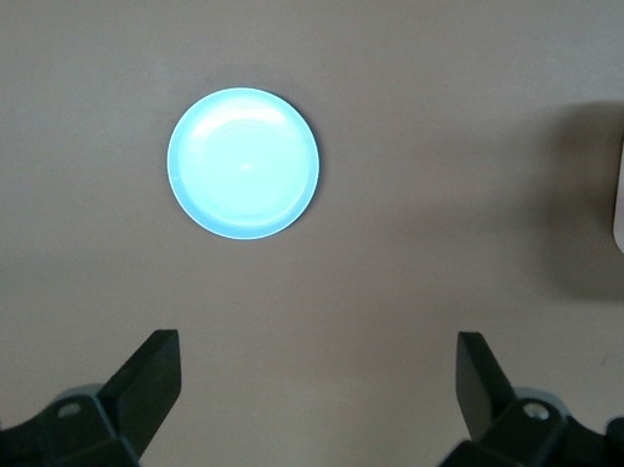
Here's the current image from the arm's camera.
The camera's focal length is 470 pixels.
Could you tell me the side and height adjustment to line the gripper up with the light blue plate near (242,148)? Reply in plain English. The gripper is lined up with the light blue plate once it moves 12.1 centimeters to the left and 6.5 centimeters up.
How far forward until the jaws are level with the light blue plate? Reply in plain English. Along the tool axis, the light blue plate sits beyond the tool tip by 42.7 centimeters.
